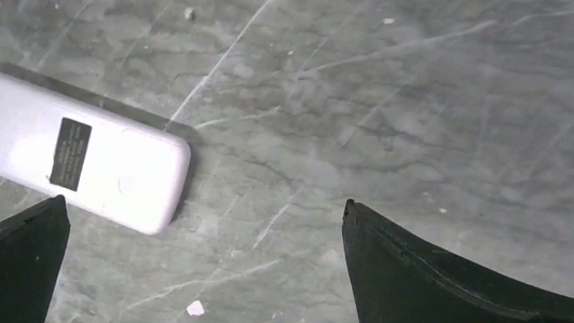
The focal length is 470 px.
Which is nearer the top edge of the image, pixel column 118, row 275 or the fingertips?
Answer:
The fingertips are nearer the top of the image than pixel column 118, row 275.
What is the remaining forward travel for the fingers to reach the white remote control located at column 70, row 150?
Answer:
Still 7.7cm.
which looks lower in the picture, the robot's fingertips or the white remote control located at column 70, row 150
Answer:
The robot's fingertips are lower in the picture.
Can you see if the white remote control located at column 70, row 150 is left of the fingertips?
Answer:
yes
